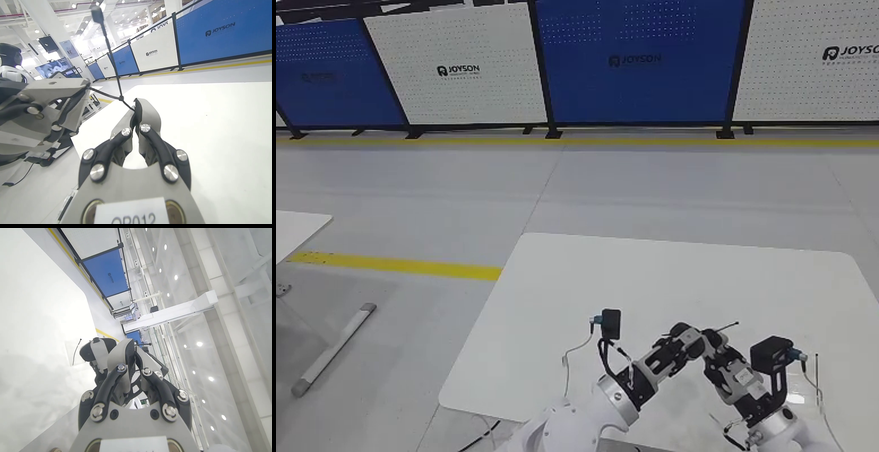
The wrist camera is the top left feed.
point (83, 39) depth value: 4977 millimetres
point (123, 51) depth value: 3179 millimetres
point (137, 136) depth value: 343 millimetres
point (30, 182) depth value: 1330 millimetres
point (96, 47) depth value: 5266 millimetres
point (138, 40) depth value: 2604 millimetres
